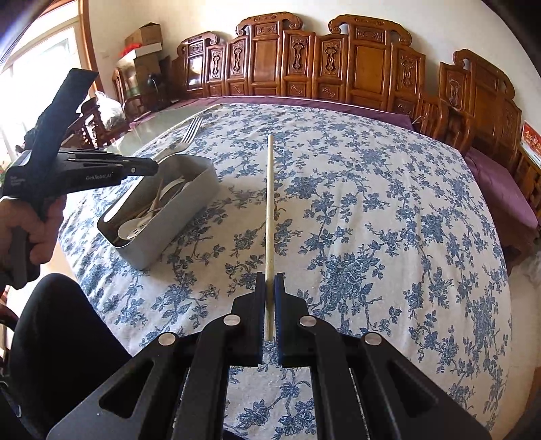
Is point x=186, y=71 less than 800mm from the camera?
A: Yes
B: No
B

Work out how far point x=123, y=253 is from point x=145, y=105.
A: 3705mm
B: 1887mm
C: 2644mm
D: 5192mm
B

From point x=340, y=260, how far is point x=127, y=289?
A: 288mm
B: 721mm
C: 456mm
A

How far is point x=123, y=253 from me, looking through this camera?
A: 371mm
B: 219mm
B

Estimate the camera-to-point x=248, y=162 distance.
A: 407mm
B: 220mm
A

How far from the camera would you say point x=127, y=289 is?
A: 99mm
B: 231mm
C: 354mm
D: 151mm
B

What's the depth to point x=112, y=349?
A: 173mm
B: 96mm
A

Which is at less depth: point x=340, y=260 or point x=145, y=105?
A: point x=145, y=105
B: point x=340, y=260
B

